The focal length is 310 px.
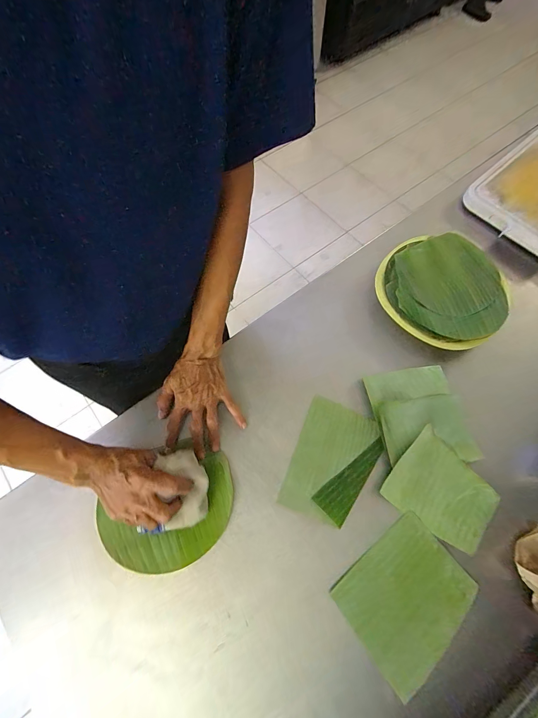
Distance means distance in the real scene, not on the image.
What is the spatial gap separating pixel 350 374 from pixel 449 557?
301mm

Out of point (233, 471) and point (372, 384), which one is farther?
point (372, 384)

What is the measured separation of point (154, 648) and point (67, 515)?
0.223 meters

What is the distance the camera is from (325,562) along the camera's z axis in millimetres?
455

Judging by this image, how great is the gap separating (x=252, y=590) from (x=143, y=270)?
1.529 feet

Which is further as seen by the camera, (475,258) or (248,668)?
(475,258)

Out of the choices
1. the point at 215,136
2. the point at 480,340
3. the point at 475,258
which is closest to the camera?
the point at 215,136

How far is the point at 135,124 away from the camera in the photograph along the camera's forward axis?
0.332 metres

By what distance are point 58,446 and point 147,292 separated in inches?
8.95

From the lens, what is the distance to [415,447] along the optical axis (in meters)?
0.508

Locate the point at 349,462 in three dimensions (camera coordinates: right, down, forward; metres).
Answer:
(0.127, 0.164, 0.494)

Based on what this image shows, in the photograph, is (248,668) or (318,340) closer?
(248,668)

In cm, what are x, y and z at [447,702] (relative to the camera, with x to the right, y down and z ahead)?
(21.9, 42.1, 38.3)

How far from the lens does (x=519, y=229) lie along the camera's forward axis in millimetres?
683

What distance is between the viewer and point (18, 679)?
3.641 feet

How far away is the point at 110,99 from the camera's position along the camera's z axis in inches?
12.52

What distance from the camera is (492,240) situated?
72.5cm

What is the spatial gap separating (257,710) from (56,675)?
0.262 m

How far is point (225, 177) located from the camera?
355 mm

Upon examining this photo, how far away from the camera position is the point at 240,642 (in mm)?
410

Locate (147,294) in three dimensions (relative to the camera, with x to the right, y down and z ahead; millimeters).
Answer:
(-172, -91, 442)

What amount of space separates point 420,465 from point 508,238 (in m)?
0.555

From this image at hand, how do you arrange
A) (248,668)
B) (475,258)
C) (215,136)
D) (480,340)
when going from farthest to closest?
(475,258) → (480,340) → (248,668) → (215,136)
